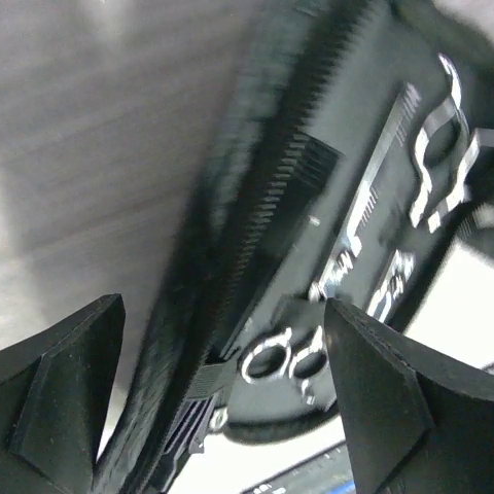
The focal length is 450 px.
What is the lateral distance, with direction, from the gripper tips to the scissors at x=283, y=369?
3.0 cm to the right, approximately.
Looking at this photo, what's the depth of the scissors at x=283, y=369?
The scissors at x=283, y=369 sit about 22.5 cm away.
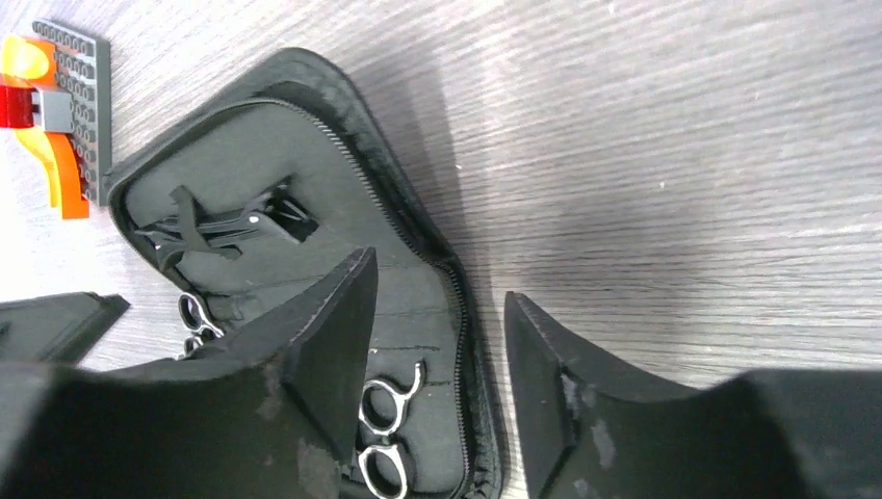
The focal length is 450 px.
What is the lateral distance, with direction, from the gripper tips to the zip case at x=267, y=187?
6.6 cm to the left, approximately.
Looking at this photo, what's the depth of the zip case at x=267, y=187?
The zip case at x=267, y=187 sits about 17.5 cm away.
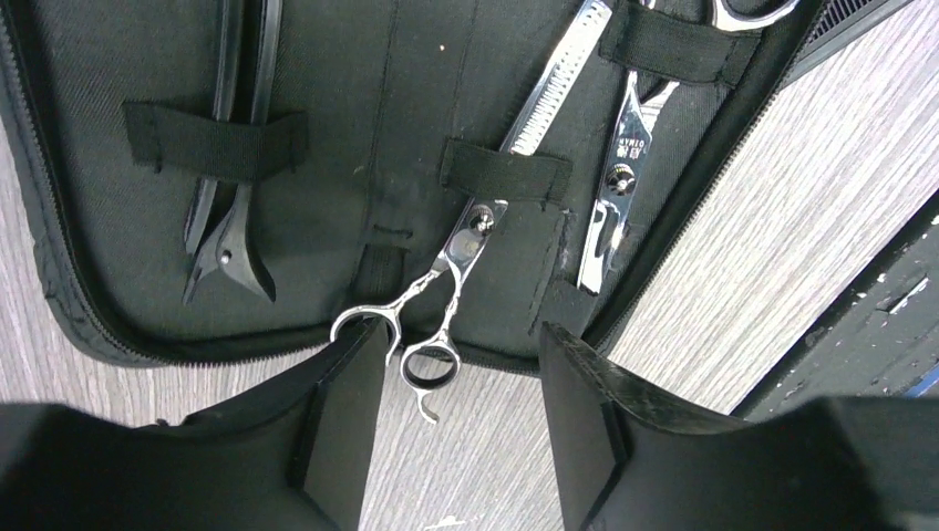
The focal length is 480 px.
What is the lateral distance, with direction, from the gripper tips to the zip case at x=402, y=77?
1.6 cm to the left, approximately.
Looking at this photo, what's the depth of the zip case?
The zip case sits about 13.8 cm away.
